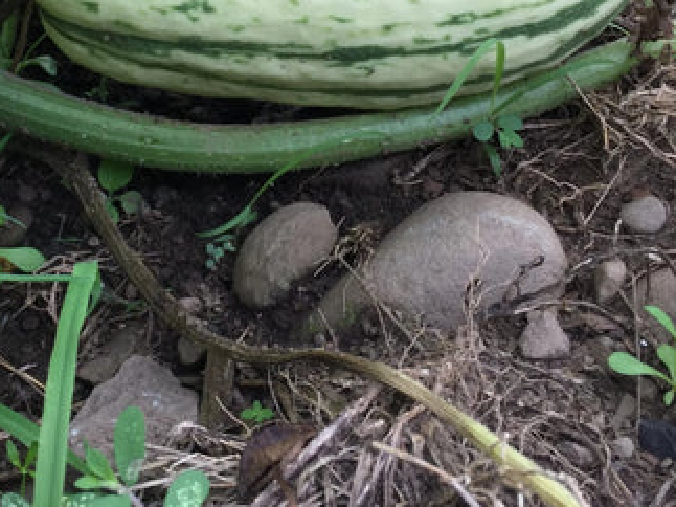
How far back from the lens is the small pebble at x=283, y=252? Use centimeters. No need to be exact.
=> around 55 cm
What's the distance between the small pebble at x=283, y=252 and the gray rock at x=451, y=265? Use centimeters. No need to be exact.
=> around 5 cm
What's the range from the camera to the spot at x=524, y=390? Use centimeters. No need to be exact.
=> around 51 cm
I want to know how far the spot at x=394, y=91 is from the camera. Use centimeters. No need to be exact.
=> around 56 cm
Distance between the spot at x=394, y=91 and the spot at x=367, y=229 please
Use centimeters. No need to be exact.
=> around 4 cm
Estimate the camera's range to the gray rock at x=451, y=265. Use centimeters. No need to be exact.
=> around 53 cm
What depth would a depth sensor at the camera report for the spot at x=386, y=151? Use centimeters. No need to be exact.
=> around 57 cm
